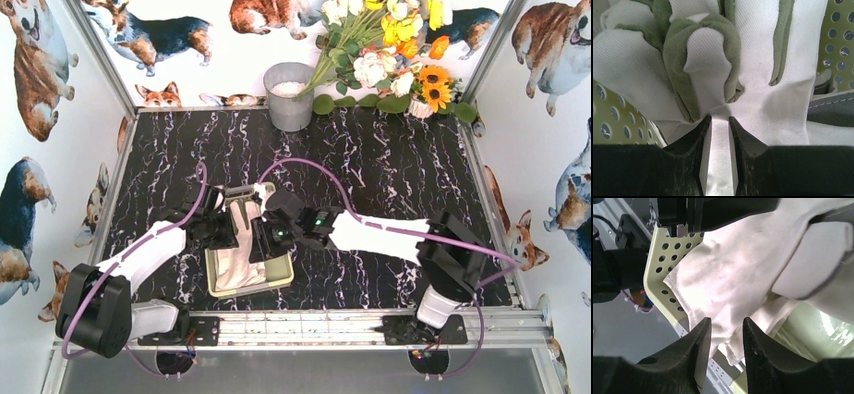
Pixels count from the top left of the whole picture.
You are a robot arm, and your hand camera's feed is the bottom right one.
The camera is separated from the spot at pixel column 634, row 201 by 14.1 inches.
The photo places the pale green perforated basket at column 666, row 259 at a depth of 9.2 inches.
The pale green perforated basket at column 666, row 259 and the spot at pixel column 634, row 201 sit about 7.6 inches from each other.
